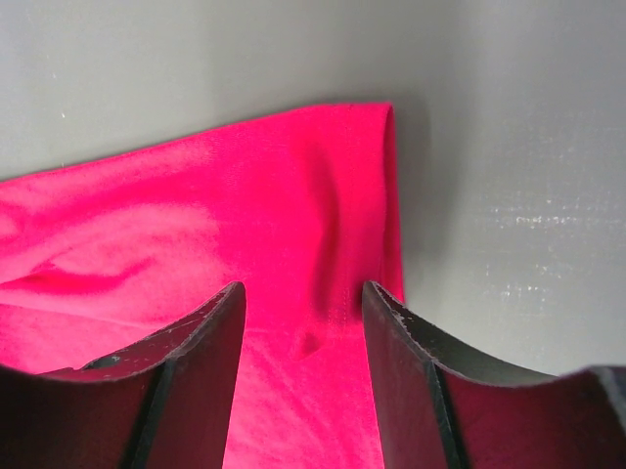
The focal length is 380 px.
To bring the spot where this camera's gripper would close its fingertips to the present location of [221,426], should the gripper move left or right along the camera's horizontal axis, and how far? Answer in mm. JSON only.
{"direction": "left", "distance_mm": 22}

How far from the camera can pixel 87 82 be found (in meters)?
0.184

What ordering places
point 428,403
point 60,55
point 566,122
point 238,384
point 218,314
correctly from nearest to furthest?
point 428,403 < point 218,314 < point 566,122 < point 60,55 < point 238,384

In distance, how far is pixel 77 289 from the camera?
0.759 feet

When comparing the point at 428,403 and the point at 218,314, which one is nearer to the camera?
the point at 428,403

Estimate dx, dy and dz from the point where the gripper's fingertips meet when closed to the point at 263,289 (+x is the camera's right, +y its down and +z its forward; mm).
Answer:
(-21, 5, 40)

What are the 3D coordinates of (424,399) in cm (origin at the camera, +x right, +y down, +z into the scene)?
(2.1, 3.1, 7.2)

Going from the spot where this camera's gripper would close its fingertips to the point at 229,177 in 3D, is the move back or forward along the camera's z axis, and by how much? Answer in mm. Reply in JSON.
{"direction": "forward", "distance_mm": 24}

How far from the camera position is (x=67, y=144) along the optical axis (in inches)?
7.99

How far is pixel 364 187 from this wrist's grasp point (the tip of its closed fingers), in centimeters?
4.8

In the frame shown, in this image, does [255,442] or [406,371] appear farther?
[255,442]

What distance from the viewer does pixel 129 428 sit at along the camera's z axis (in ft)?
0.178

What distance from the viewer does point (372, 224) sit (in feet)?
0.523

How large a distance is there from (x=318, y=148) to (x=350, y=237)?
0.040 meters

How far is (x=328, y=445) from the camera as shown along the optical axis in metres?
0.217

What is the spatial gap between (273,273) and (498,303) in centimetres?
10.0

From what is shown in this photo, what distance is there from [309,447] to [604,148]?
0.206 meters

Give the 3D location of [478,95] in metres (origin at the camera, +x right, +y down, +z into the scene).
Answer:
(0.058, -0.050, 0.134)

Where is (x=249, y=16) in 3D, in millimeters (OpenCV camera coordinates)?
(-25, -87, 149)

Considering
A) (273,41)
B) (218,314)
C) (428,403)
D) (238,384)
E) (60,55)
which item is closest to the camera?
(428,403)

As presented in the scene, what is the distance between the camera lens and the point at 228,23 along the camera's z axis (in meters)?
0.153

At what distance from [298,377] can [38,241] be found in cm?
17.3

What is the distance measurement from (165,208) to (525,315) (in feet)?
0.557

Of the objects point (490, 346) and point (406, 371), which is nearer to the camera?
point (406, 371)

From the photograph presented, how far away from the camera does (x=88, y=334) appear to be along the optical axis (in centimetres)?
25.6

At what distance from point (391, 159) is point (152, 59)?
115 millimetres

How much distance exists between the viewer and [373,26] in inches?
5.38
